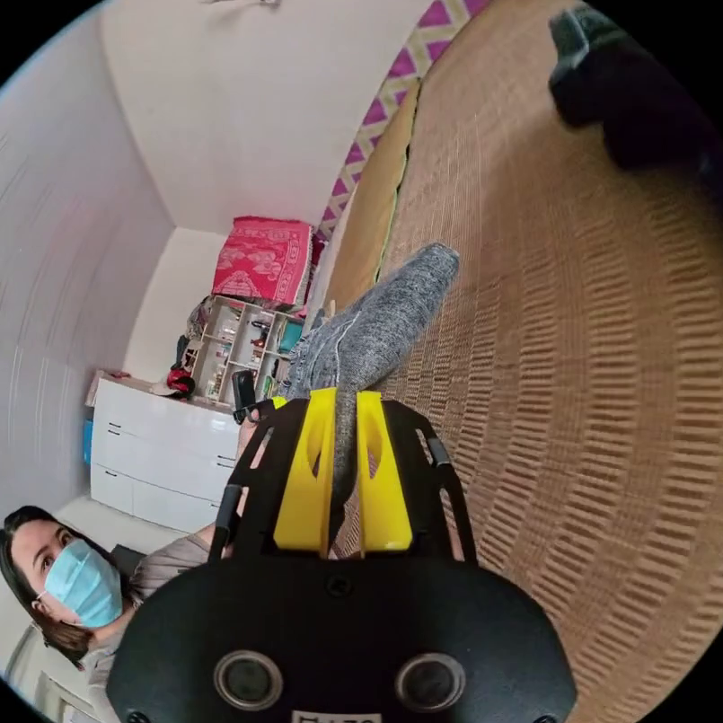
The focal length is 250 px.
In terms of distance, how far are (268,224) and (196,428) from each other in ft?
8.56

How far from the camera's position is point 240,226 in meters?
2.89

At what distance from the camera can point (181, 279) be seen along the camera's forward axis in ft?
10.18

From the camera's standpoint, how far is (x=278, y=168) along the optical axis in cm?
210.2

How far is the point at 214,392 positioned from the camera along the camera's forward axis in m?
2.99

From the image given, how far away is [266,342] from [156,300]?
6.132ft

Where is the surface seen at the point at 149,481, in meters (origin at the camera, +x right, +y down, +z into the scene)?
(-2.461, 1.318, 2.101)

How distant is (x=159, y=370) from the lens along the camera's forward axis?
2895mm

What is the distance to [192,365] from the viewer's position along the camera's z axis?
2.83 metres

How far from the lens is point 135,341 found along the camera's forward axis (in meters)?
2.81

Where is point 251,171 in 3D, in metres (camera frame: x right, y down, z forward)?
(-1.099, -2.027, 2.136)

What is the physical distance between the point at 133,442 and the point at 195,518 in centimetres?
115.8

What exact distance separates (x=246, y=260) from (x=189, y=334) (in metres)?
1.20

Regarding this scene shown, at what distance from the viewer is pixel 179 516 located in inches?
85.61

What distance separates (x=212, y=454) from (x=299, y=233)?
279.0 cm

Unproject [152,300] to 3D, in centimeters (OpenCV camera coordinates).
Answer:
(-302.6, -99.9, 295.1)

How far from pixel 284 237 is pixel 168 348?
2.18 metres

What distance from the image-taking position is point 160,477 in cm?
214.7
